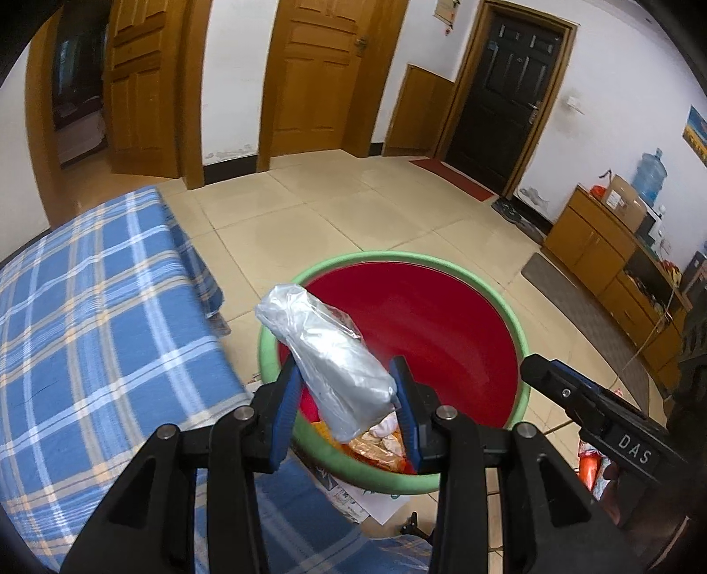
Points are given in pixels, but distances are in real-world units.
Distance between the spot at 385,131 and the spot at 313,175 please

89 centimeters

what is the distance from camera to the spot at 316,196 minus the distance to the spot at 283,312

132 centimeters

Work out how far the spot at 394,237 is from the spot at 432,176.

116 centimeters

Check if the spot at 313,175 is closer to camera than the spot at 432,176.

yes

